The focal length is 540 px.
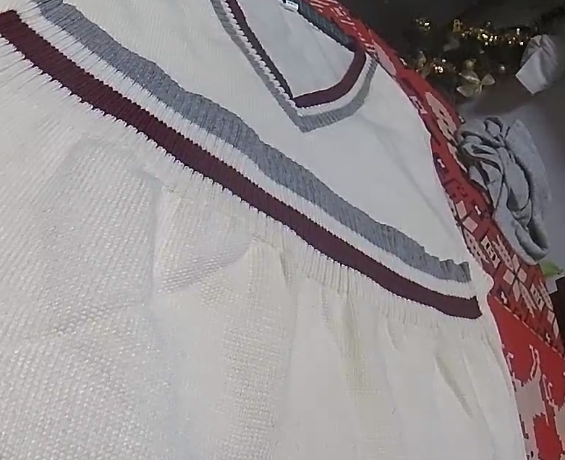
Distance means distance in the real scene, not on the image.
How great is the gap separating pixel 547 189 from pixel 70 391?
666mm

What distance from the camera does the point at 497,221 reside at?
0.57 metres

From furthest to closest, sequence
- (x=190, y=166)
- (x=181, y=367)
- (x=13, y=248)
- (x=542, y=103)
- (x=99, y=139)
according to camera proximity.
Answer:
(x=542, y=103)
(x=190, y=166)
(x=99, y=139)
(x=181, y=367)
(x=13, y=248)

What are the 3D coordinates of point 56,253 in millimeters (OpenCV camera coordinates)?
(-65, 5, 146)

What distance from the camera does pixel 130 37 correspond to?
0.756 ft

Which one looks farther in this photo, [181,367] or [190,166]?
[190,166]

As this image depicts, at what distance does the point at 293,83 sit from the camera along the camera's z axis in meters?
0.33

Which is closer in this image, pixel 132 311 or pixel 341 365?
pixel 132 311

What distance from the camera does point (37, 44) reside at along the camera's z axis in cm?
18.4

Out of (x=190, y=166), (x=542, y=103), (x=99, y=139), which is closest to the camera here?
(x=99, y=139)

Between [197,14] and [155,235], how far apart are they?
173mm

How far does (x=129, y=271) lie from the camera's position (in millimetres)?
161

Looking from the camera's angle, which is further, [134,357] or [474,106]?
[474,106]

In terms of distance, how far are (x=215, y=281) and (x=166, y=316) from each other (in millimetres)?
27

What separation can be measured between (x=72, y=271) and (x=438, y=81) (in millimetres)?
1722

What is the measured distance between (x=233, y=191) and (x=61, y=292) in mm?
93

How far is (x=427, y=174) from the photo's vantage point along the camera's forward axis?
43.3cm

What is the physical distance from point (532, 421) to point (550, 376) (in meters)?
0.12

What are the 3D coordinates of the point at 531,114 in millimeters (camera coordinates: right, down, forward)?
(770, -395, 1537)

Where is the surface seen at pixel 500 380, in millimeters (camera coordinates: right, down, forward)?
(150, 95, 335)

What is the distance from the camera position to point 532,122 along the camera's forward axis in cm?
152.3

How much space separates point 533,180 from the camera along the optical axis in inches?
24.11

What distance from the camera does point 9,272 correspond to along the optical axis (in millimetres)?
132
